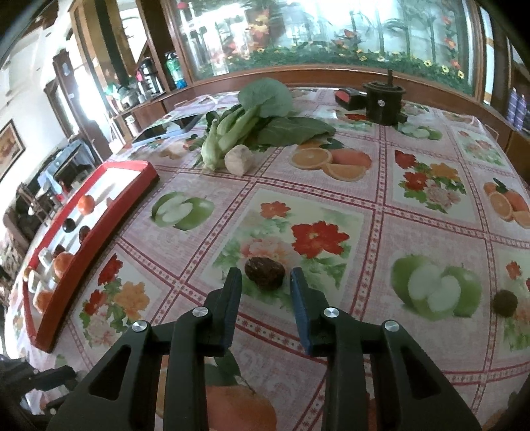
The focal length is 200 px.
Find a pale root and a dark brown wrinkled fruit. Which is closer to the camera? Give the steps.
Pale root: at (239, 159), depth ≈ 19.8 cm
Dark brown wrinkled fruit: at (265, 273), depth ≈ 12.2 cm
Comparison: 12.2 < 19.8
Closer to the camera: dark brown wrinkled fruit
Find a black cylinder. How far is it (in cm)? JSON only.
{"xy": [384, 101], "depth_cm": 21.8}
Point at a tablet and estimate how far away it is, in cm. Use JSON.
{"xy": [169, 129], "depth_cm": 36.8}
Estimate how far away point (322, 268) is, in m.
0.130
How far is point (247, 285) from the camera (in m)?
0.132
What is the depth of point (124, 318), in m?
0.127
